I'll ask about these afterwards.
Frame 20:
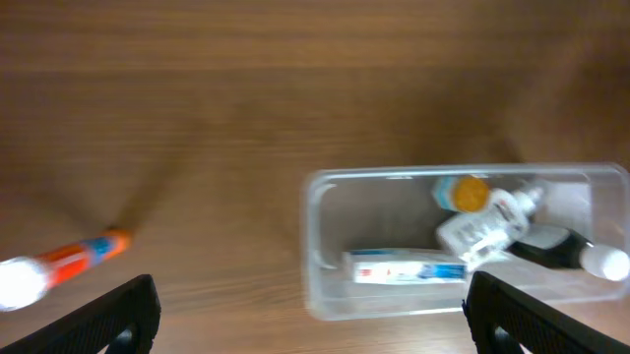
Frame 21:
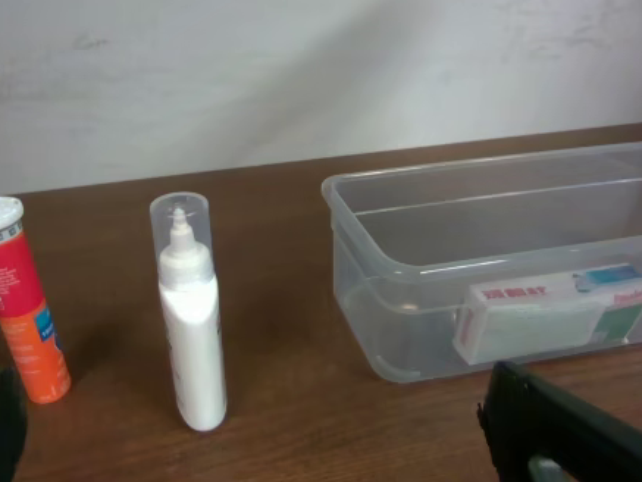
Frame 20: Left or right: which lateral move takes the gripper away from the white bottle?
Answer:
left
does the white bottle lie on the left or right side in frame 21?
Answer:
left
